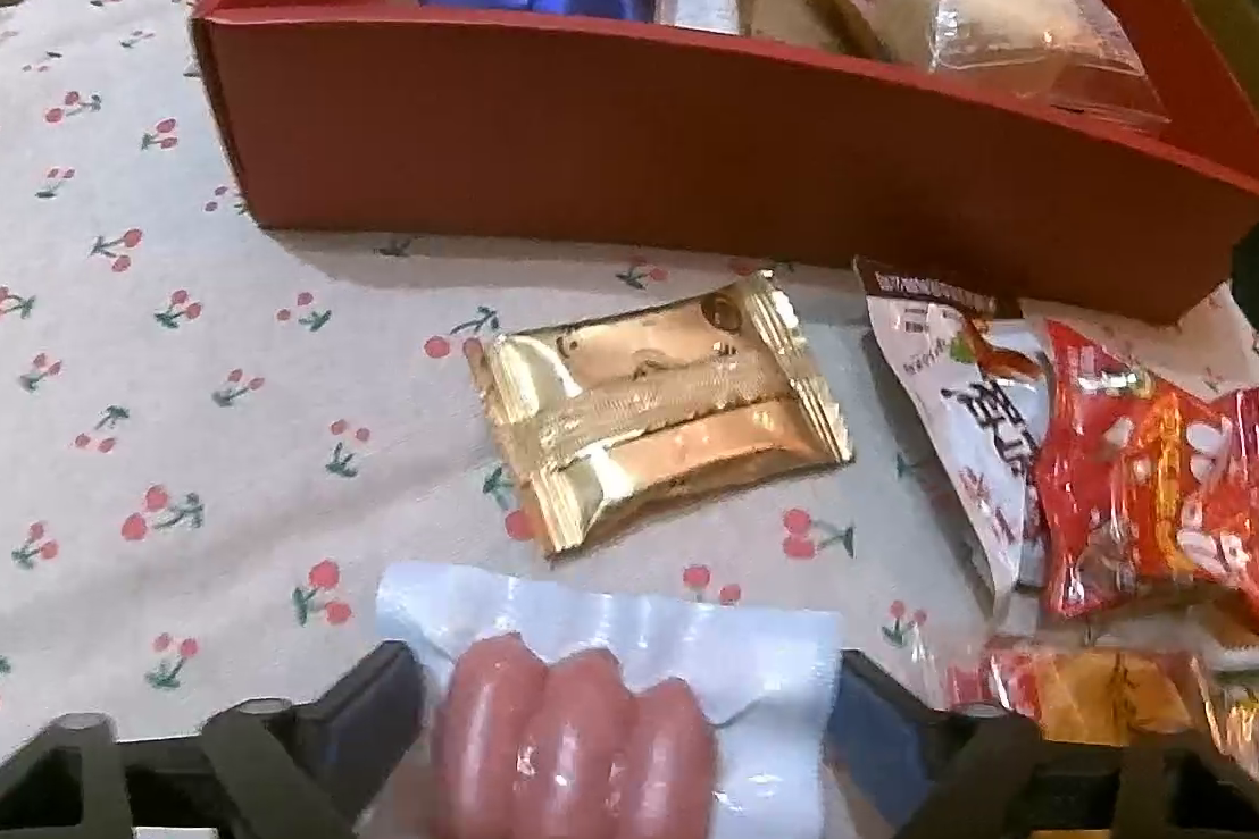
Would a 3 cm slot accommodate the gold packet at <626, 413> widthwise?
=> no
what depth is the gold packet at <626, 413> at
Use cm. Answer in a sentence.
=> The distance from the camera to the gold packet at <626, 413> is 18.2 cm.
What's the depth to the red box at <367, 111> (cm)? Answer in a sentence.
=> The camera sees the red box at <367, 111> at a depth of 16.1 cm.
